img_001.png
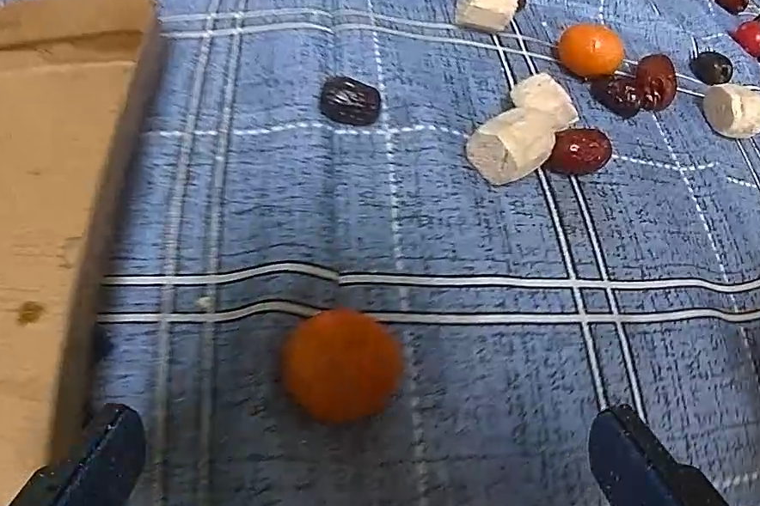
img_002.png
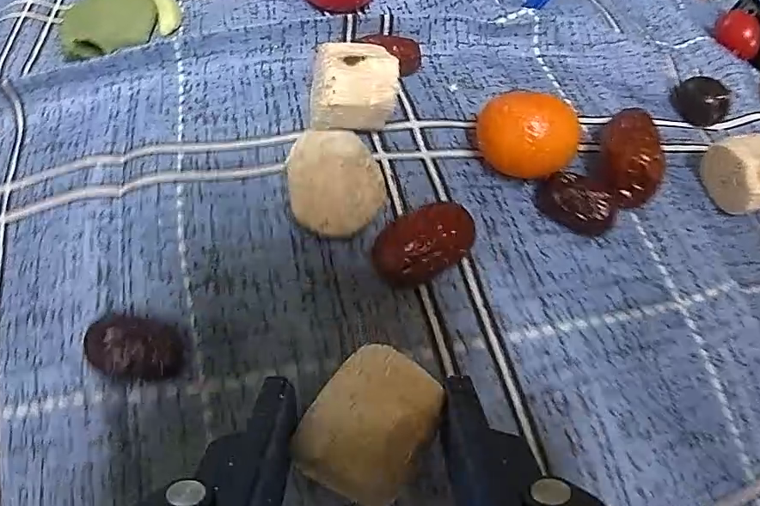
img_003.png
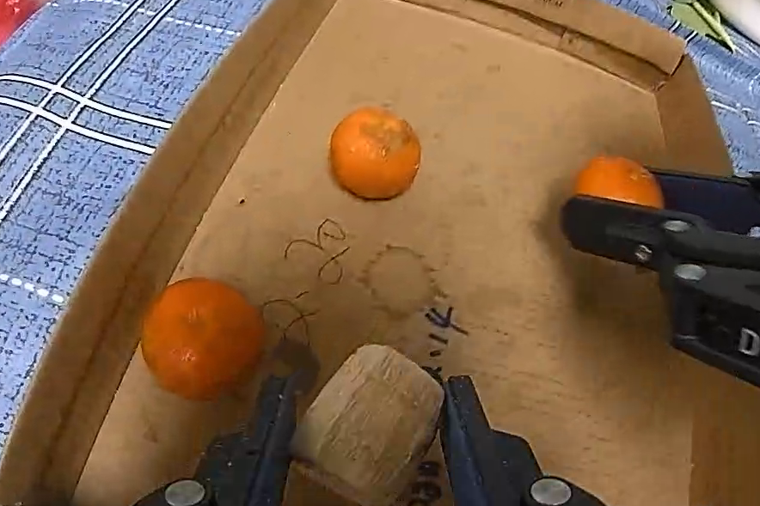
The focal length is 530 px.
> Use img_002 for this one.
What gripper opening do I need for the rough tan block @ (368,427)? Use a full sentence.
For the rough tan block @ (368,427), the width is 2.5 cm.
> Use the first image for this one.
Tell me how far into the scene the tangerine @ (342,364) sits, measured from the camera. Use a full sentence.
The depth of the tangerine @ (342,364) is 14.3 cm.
